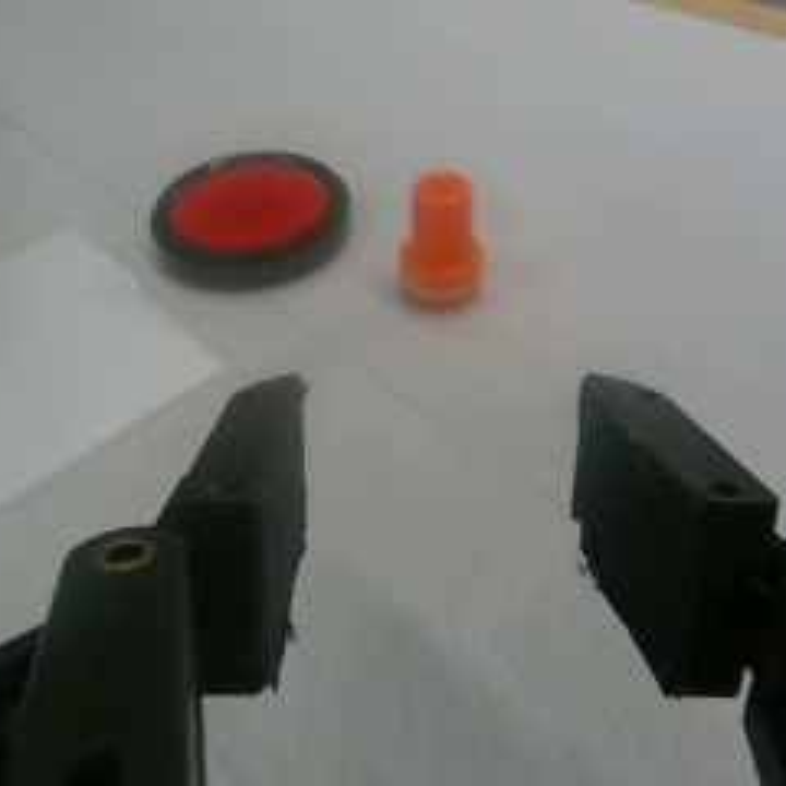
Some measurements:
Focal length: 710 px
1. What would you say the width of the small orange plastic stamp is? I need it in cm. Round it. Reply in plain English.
In reality, the small orange plastic stamp is 2 cm wide.
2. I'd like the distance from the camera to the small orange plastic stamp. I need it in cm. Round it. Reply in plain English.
From the viewpoint of this photo, the small orange plastic stamp is 21 cm away.
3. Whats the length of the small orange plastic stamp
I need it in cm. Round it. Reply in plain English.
Taking its longest dimension, the small orange plastic stamp measures about 4 cm.
